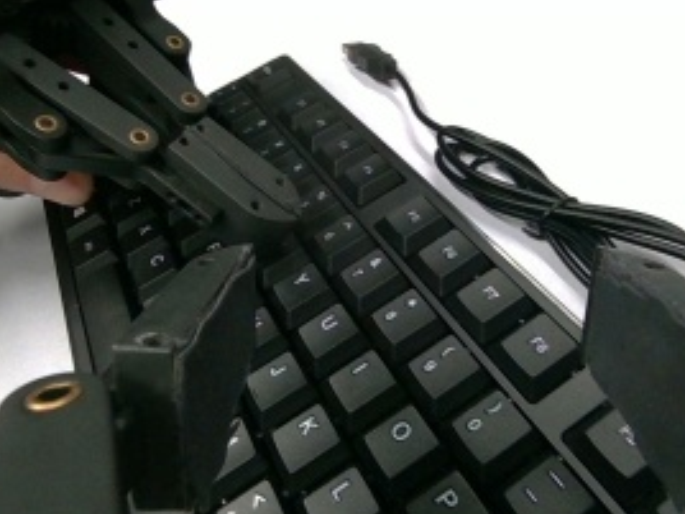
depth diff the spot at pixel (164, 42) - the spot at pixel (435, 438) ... 5cm
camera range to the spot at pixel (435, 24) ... 29cm
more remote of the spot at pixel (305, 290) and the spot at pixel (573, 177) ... the spot at pixel (573, 177)
